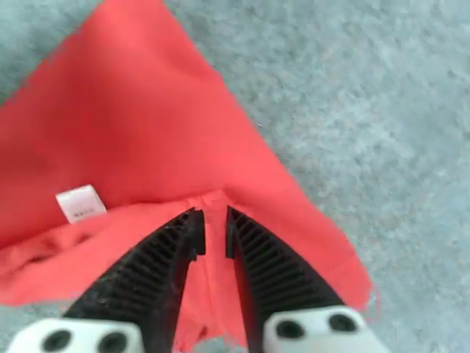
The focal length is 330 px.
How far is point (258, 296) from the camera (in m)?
0.09
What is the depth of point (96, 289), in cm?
8.8
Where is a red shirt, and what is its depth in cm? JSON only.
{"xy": [133, 132], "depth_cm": 14.8}
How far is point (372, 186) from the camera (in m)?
0.18
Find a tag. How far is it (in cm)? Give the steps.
Location: (81, 204)
Edge pixels: (61, 210), (99, 197)
Size in the image = √((99 − 61)² + (210 − 197)²) = 40 px
Physical size ≈ 1.9 cm
Depth = focal length × physical size ÷ size in the image = 330 × 1.9 ÷ 40 = 15.7 cm
